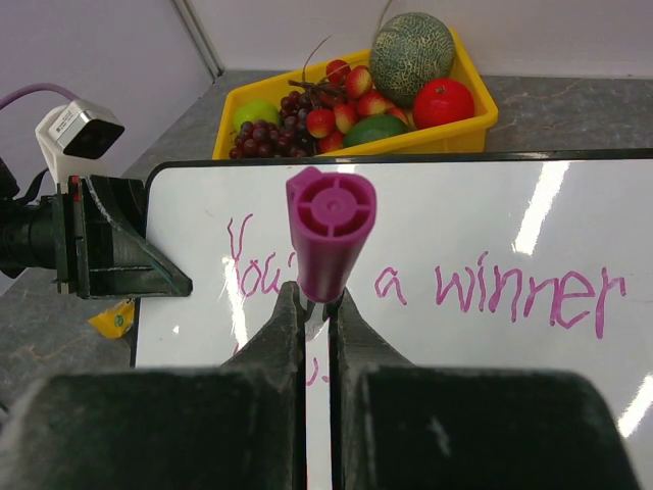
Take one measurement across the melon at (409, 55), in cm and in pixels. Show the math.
Real span ≈ 11.5 cm
Edge pixels: (375, 83), (445, 26)
Apparent span = √((445 - 375)² + (83 - 26)²) = 90 px
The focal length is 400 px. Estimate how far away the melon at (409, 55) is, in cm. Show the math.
Distance = focal length · real span / apparent span = 400 · 11.5 / 90 = 51.1 cm
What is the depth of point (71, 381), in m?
0.037
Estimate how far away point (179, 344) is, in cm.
32.4
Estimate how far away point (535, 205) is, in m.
0.233
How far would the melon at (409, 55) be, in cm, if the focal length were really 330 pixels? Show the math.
Distance = focal length · real span / apparent span = 330 · 11.5 / 90 = 42.2 cm
